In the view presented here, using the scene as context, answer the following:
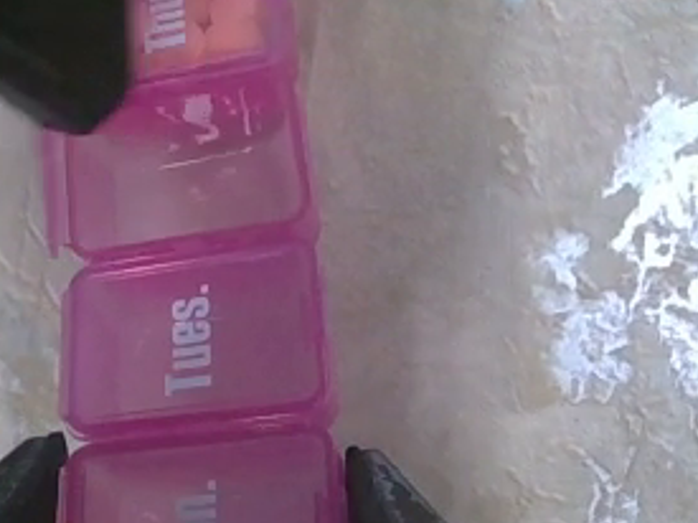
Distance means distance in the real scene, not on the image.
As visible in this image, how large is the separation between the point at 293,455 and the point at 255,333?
0.019 m

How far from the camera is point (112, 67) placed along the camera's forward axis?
0.116 meters

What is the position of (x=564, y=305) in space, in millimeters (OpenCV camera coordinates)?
(37, 8, 177)

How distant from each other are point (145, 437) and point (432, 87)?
8.5cm

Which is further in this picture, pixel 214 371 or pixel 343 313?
pixel 343 313

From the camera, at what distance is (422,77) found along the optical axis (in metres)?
0.183

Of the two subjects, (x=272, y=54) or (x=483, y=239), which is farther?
(x=483, y=239)

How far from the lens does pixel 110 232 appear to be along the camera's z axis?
14.8cm

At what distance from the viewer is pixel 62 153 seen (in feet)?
0.500

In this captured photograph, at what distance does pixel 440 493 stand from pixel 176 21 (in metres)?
0.093

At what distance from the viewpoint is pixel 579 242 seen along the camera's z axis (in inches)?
6.97

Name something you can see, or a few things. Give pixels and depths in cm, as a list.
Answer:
- pink pill organiser (191, 354): 13.9 cm

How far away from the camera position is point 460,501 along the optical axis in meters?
0.177

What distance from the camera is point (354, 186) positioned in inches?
7.22

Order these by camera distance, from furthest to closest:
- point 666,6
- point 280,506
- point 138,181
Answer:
point 666,6, point 138,181, point 280,506

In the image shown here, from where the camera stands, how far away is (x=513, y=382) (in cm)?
17.7

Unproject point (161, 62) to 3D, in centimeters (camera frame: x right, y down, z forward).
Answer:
(-3.0, -3.1, 15.4)

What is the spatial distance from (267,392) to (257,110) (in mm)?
44
